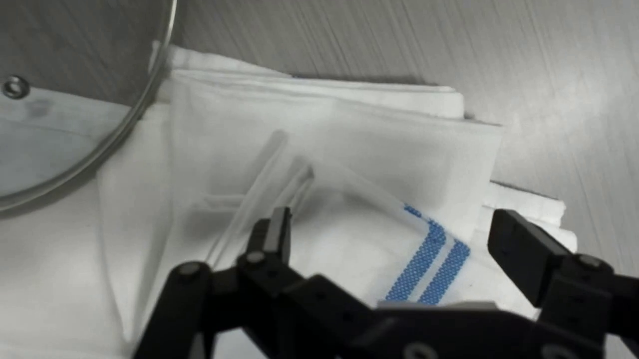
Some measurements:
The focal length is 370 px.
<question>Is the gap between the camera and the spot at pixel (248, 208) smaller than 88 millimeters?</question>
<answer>No.</answer>
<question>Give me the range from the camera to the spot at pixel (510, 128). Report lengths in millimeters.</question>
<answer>199 millimeters.</answer>
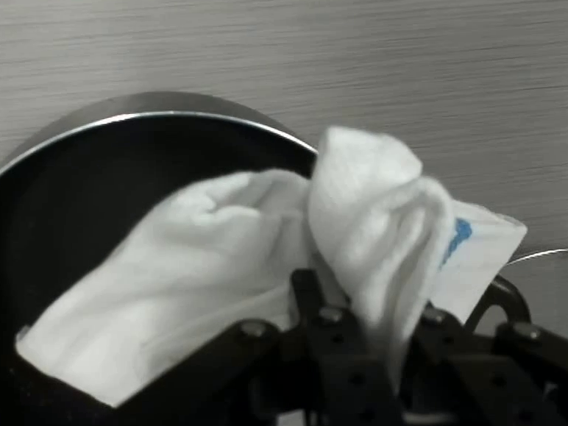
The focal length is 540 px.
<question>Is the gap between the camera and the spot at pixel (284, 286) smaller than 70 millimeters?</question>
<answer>No.</answer>
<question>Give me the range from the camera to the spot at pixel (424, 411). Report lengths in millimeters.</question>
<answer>117 millimeters.</answer>
